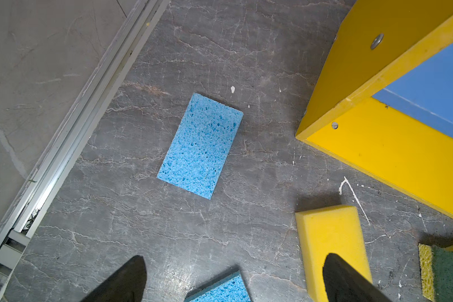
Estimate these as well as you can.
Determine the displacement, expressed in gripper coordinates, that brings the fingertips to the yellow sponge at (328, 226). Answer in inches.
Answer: 4.5 in right, then 3.2 in down, then 4.3 in forward
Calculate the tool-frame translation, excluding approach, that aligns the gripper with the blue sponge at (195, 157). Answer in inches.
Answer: 2.0 in left, then 0.8 in down
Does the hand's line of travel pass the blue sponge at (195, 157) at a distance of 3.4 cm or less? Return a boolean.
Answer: false
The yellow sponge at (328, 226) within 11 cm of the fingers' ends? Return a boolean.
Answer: false
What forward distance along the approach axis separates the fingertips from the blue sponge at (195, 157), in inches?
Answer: 6.5 in
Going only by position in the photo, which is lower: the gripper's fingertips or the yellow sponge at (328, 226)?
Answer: the gripper's fingertips
